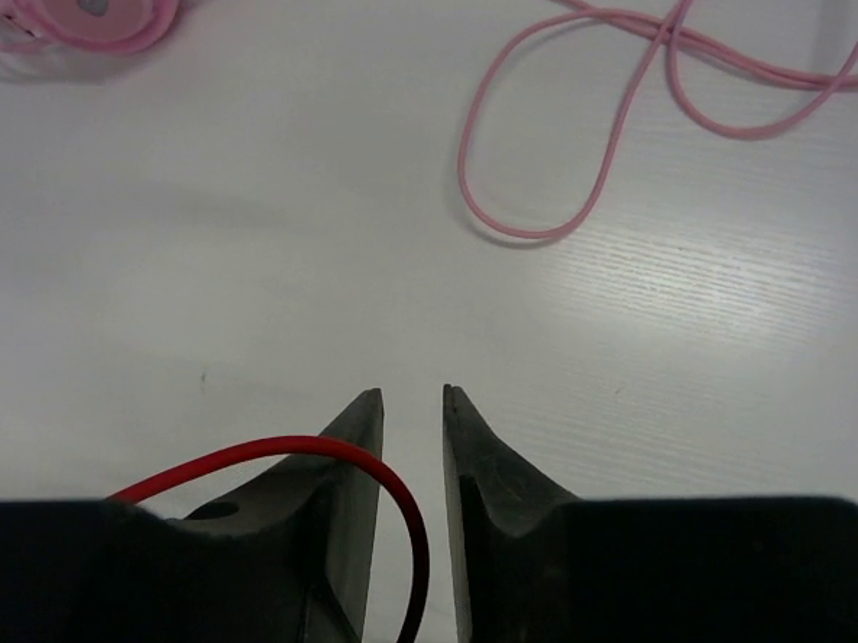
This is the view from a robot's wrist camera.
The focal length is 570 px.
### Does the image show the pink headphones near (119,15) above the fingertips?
yes

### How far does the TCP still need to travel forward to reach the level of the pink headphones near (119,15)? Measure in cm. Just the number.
29.7

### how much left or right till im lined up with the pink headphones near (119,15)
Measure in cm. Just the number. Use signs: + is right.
-19.0

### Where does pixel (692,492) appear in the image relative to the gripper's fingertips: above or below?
below

